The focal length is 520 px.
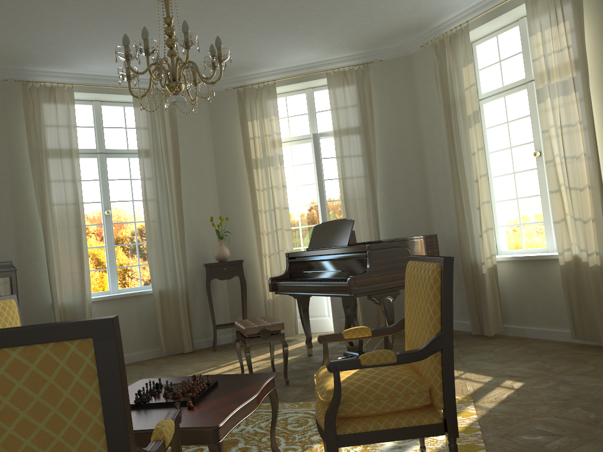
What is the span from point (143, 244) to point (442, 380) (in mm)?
5487

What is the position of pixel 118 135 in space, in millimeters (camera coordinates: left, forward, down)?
(2443, 6979, -1208)

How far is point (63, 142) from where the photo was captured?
20.2 ft

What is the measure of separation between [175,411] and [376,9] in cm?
488

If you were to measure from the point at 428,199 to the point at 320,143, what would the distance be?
5.30 feet

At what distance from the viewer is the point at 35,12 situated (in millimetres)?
4787

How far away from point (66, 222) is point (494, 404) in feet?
16.2

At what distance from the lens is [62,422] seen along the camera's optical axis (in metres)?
1.22

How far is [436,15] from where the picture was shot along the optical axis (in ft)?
19.0

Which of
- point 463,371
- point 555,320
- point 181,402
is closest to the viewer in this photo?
point 181,402

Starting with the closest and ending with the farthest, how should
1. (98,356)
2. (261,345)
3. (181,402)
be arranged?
(98,356), (181,402), (261,345)

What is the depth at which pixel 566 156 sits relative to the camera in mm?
4820

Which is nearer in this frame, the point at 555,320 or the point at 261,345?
the point at 555,320

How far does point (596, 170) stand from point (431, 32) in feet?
8.65

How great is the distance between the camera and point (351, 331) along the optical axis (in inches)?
114

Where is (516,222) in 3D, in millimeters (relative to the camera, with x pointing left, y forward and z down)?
(-2420, 5889, -43)

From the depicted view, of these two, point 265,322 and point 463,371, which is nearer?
point 463,371

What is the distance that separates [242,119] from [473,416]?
16.1ft

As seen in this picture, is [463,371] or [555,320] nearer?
[463,371]

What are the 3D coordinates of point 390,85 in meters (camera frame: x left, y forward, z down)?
(-1.14, 6.74, -1.81)

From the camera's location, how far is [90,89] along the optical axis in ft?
21.5

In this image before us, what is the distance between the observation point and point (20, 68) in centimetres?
603

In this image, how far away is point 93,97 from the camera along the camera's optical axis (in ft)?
22.0
